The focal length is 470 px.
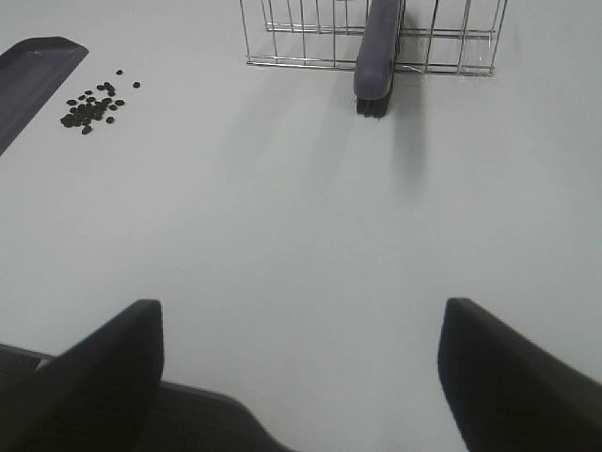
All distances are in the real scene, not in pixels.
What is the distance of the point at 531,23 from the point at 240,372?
562 mm

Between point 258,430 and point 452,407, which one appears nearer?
point 452,407

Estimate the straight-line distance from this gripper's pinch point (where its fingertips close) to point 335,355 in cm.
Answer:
24.7

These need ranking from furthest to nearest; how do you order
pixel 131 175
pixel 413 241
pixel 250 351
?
pixel 131 175 > pixel 413 241 > pixel 250 351

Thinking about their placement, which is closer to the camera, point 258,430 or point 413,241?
point 258,430

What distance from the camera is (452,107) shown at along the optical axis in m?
0.520

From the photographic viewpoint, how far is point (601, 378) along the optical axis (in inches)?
12.98

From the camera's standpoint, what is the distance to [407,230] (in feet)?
1.374

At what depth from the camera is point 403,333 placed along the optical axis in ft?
1.179

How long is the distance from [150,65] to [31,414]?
0.609m

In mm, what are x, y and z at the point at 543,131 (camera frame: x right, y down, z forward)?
(246, -79, 483)

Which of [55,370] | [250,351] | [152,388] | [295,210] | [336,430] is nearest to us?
[55,370]

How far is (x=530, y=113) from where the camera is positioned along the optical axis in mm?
503

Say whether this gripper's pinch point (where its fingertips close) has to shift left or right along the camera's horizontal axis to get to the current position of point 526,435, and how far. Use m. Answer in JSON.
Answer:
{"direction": "right", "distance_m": 0.038}

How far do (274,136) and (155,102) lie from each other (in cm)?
16.2

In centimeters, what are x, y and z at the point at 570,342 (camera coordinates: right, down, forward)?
(19.6, 9.7, 34.7)

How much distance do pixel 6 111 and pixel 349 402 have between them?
0.527 m

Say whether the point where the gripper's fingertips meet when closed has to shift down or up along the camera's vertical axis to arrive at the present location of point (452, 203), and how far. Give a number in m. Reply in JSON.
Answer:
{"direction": "up", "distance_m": 0.036}

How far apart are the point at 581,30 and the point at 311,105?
14.04 inches

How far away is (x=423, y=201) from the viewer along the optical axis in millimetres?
438

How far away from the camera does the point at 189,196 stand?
46.6 centimetres

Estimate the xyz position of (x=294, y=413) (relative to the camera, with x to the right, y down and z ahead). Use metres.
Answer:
(-0.005, 0.142, 0.330)

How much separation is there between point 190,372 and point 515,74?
0.472 m

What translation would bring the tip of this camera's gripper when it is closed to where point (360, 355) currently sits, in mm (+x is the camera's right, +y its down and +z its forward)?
(44, 77, 231)

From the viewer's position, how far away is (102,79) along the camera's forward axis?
0.604 meters

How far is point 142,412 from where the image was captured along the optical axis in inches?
4.15

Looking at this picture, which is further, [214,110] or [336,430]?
[214,110]
